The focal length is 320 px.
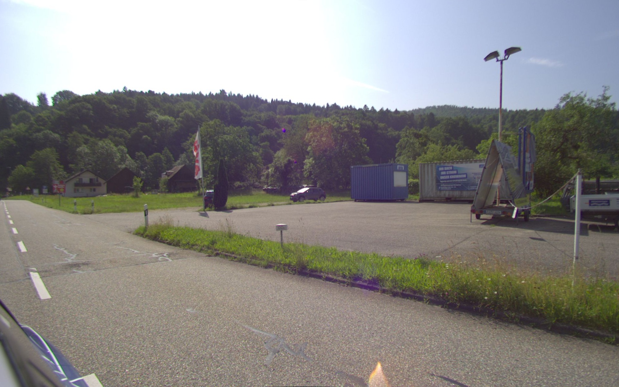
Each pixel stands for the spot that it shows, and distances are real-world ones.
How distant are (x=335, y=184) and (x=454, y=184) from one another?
97.8ft

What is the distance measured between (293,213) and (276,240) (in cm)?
877

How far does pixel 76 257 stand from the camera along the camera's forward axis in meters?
8.45

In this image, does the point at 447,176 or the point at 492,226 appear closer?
the point at 492,226

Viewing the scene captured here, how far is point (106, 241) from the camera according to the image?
11.8m

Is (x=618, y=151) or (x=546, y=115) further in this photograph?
(x=546, y=115)

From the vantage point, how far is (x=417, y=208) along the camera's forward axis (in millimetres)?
18888

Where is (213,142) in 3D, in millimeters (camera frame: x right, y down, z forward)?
(-18613, -9922, 65449)

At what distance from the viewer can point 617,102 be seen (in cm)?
2898

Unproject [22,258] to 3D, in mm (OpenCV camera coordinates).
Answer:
(-7294, 1650, 8307)

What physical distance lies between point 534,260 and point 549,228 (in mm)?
4980

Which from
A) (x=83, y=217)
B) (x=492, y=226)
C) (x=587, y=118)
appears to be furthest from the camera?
(x=587, y=118)

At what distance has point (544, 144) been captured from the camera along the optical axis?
31.3m

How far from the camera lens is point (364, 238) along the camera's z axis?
31.2 ft

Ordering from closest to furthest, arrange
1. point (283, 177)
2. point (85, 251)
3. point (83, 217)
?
1. point (85, 251)
2. point (83, 217)
3. point (283, 177)

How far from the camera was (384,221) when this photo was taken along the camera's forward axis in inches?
515

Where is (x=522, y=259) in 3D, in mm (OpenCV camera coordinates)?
(4436, 1323, 6565)

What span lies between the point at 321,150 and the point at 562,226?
42005mm

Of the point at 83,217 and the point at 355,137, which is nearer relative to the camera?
the point at 83,217

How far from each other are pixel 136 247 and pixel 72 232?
21.5 ft

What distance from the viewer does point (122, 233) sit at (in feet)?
46.1

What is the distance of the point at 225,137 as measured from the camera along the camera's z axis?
2677 inches

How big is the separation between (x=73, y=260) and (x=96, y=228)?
9.38m
